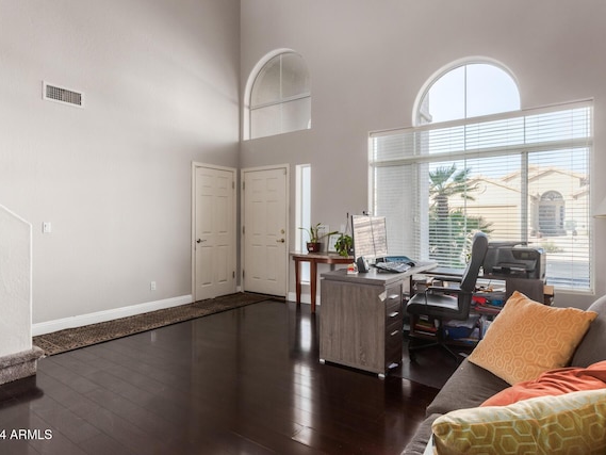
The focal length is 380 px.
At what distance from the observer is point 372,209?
193 inches

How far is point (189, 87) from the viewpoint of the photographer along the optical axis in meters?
5.49

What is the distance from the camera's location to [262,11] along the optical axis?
5.89 meters

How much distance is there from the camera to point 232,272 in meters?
6.19

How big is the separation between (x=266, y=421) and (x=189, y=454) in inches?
19.3

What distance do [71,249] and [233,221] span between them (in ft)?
7.89

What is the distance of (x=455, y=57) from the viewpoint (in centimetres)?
422

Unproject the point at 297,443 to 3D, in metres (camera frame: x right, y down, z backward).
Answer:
(-0.03, 1.18, -2.06)

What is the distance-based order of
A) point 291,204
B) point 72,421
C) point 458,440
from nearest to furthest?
point 458,440
point 72,421
point 291,204

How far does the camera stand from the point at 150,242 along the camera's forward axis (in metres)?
5.09

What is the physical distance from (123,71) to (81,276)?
8.28 ft

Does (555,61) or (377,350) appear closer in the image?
(377,350)

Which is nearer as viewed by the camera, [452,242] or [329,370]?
[329,370]

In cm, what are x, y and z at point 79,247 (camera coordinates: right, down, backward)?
(-252, 23, -437)

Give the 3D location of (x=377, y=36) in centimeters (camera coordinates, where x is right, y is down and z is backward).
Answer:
(96, -243, -478)

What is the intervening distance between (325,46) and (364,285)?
376cm

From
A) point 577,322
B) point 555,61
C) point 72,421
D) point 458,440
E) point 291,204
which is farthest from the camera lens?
point 291,204

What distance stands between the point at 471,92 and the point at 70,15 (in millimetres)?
4553

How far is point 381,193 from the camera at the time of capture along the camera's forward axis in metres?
4.87

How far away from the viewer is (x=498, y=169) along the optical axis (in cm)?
403

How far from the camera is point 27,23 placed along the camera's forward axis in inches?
156

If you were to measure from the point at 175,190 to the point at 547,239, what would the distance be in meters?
4.62

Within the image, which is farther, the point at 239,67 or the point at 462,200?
the point at 239,67
